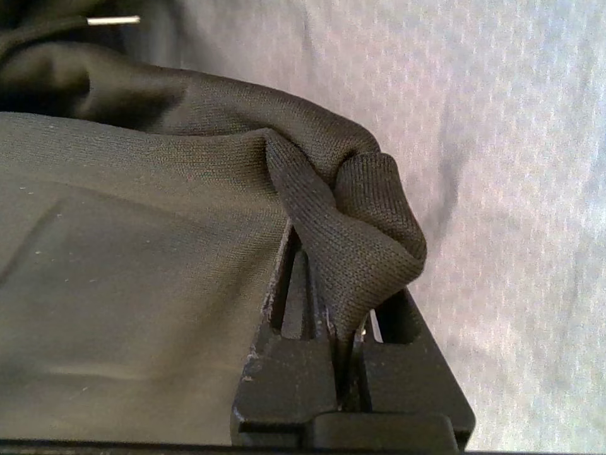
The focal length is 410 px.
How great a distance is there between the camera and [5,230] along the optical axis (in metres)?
0.173

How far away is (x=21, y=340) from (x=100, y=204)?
0.283 ft

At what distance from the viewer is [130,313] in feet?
0.585

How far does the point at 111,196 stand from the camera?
0.527ft

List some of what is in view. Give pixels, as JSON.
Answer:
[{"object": "hoodie", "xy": [358, 253]}]

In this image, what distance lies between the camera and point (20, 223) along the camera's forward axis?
0.171 m

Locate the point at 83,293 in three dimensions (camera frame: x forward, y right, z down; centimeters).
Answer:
(18.0, -9.9, 3.0)

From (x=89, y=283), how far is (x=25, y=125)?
70 mm

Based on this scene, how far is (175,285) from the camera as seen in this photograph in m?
0.170

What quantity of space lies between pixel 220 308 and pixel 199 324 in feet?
0.041

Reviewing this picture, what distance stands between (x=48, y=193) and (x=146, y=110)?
2.10 inches

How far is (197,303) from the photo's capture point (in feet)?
0.553

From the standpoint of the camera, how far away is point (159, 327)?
0.575ft

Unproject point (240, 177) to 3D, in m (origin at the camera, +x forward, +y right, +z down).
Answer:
(0.152, -0.023, -0.018)

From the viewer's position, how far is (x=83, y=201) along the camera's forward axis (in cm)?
16.4
